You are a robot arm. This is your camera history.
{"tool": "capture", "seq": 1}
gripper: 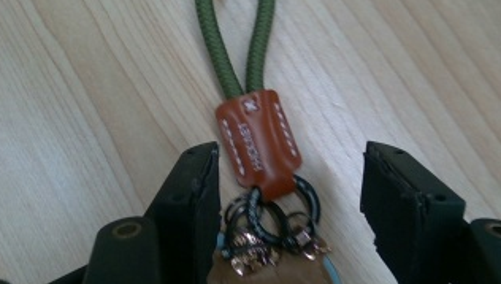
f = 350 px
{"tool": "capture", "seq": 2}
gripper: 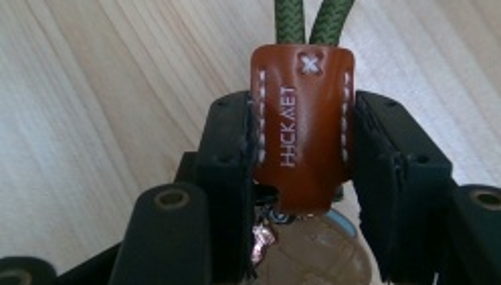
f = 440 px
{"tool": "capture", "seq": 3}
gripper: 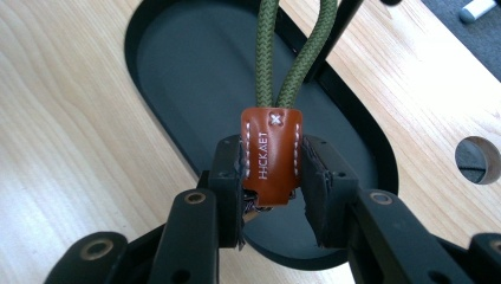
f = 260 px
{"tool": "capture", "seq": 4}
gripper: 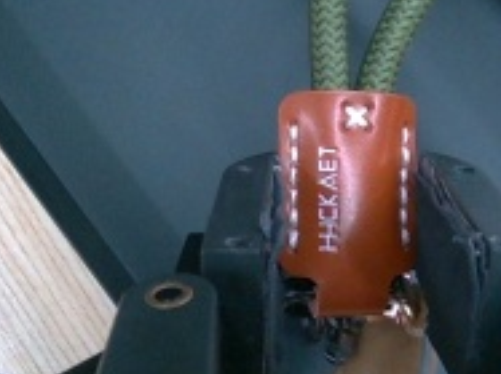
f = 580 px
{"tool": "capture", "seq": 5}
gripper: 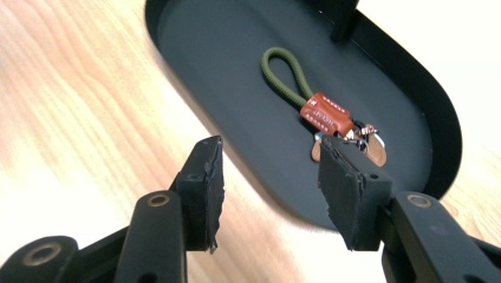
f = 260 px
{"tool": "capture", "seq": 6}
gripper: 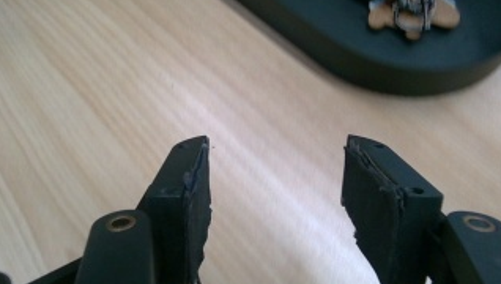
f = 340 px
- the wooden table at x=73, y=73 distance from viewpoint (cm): 23.6
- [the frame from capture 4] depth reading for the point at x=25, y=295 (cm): 17.2
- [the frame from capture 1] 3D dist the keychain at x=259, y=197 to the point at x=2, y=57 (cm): 12.2
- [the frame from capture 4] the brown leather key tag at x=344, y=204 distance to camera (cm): 8.5
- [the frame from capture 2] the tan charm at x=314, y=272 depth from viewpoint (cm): 13.1
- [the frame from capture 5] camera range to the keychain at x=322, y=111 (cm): 20.2
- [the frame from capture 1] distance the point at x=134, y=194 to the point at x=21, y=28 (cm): 8.6
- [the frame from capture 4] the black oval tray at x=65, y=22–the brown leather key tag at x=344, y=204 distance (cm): 13.3
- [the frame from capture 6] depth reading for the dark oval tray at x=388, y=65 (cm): 18.7
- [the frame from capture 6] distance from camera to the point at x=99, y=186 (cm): 19.7
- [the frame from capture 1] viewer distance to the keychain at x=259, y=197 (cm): 12.6
